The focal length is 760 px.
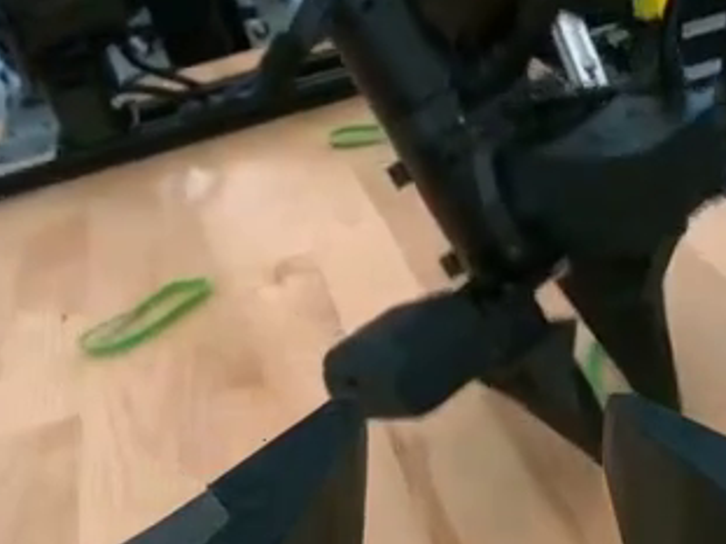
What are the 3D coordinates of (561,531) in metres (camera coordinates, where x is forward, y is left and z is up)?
(0.277, -0.075, -0.098)

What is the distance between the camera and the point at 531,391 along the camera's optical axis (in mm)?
274

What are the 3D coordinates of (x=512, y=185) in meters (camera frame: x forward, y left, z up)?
(0.254, -0.051, 0.029)

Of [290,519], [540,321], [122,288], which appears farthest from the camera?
[122,288]

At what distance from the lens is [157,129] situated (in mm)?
619

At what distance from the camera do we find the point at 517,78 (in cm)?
25.6

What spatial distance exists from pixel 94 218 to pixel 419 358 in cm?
39.0

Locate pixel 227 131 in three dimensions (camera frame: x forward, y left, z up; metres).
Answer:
(0.629, 0.108, 0.113)

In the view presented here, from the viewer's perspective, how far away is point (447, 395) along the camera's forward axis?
0.239 meters

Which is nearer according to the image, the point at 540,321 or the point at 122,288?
the point at 540,321

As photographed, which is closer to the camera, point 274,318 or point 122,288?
point 274,318

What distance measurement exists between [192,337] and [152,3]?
2.114 ft

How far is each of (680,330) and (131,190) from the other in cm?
40.7

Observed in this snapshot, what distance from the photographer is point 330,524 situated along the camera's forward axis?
0.261ft

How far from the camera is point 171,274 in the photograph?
47.7 centimetres

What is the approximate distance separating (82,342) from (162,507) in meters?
0.145

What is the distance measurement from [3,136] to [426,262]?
408mm

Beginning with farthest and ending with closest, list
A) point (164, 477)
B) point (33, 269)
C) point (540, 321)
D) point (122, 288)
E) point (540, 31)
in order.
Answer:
point (33, 269)
point (122, 288)
point (164, 477)
point (540, 321)
point (540, 31)

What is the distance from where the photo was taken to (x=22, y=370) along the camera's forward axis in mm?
431

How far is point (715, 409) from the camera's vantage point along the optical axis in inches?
12.04

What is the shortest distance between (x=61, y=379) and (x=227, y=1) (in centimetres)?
64.5

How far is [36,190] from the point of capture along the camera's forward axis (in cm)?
61.2

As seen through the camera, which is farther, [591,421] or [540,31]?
[591,421]
